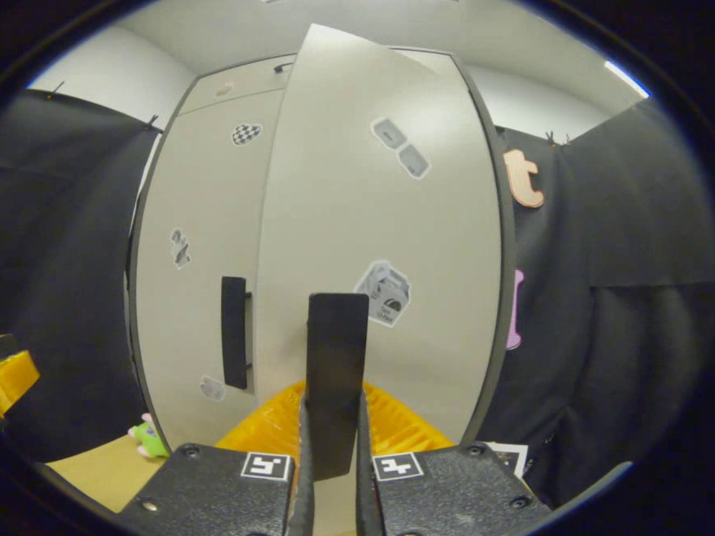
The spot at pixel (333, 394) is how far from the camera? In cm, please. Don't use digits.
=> twelve centimetres
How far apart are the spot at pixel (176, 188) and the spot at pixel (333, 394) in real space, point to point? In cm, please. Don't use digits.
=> thirty-eight centimetres
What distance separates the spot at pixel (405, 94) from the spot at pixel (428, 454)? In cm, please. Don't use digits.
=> thirty-four centimetres
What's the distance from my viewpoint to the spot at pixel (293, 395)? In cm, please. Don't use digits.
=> twelve centimetres
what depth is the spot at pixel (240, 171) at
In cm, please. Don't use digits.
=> thirty centimetres
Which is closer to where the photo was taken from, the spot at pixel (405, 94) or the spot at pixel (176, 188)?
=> the spot at pixel (405, 94)
